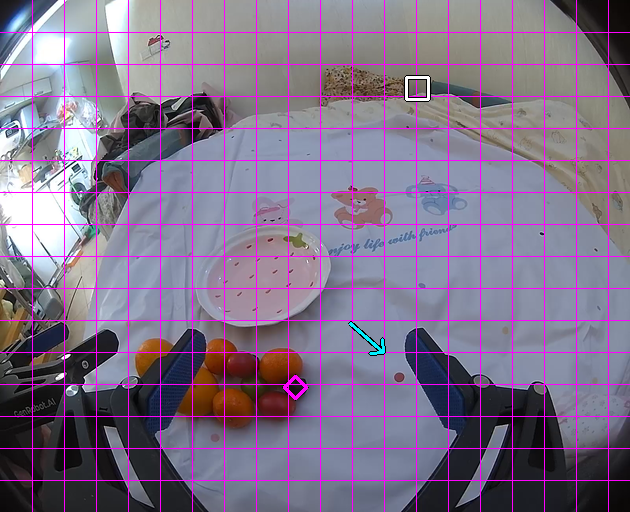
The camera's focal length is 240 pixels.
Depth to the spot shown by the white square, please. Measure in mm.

1280 millimetres

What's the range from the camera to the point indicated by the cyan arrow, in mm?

242 millimetres

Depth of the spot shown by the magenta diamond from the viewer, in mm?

222 millimetres

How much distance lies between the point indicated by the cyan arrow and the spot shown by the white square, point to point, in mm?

1861 millimetres

